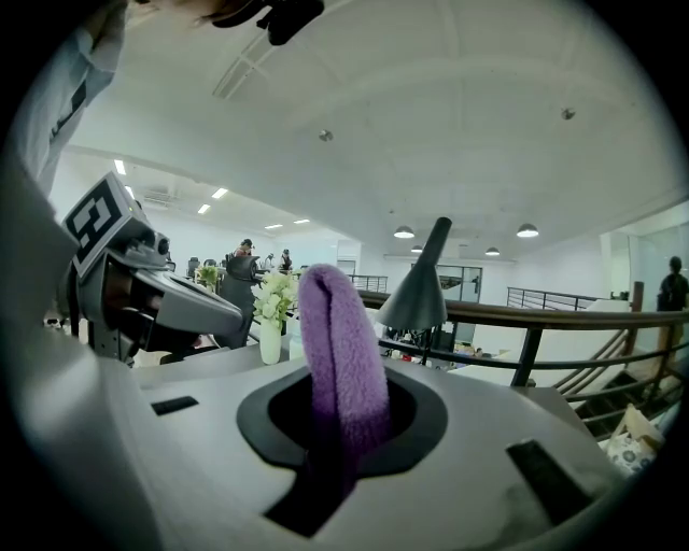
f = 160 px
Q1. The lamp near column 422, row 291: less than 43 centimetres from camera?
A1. Yep

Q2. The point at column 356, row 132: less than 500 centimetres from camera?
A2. Yep

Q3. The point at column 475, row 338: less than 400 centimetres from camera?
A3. Nope

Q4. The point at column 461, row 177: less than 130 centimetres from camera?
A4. Nope

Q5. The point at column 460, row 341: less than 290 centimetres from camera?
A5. Nope

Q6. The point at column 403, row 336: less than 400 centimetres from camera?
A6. Nope

